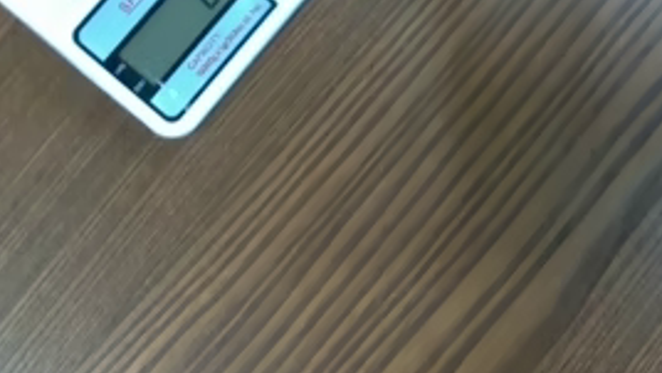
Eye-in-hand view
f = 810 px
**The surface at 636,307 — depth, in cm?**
around 36.5 cm

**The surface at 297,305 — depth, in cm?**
around 34.1 cm

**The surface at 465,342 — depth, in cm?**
around 35.1 cm

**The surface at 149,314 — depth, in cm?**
around 33.0 cm

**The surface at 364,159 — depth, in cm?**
around 35.1 cm

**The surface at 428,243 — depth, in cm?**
around 35.2 cm

